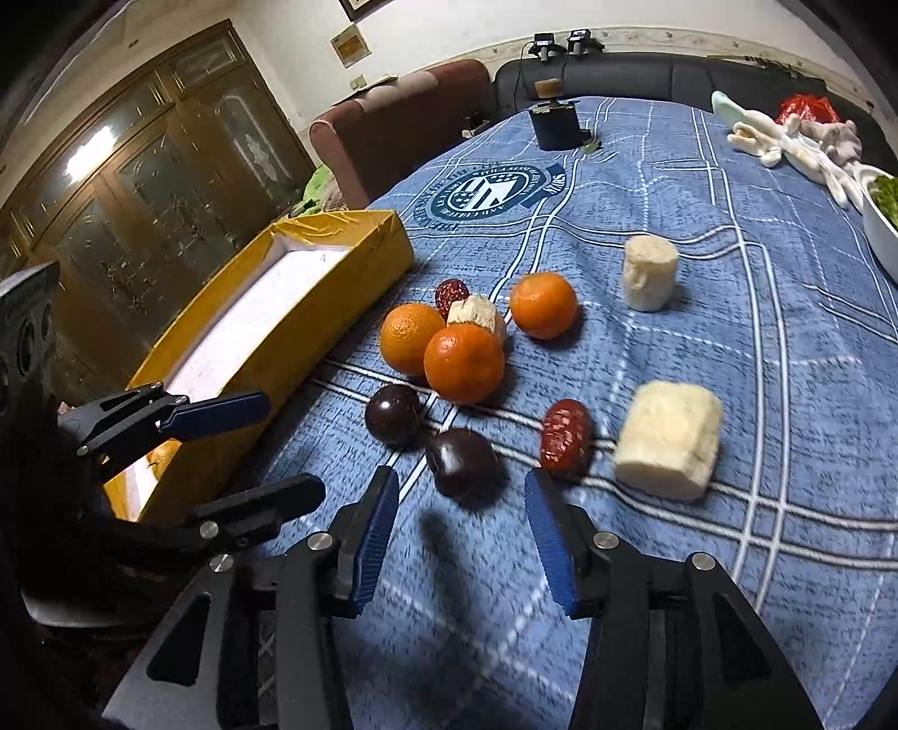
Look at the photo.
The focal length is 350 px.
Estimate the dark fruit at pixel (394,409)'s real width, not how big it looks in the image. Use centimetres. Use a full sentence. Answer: For the dark fruit at pixel (394,409), the width is 2.4 centimetres.
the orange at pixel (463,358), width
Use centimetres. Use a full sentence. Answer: The orange at pixel (463,358) is approximately 3.4 centimetres in width.
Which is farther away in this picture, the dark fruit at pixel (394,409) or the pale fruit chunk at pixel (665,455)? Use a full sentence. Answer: In terms of distance to the camera, between the dark fruit at pixel (394,409) and the pale fruit chunk at pixel (665,455) the larger belongs to the dark fruit.
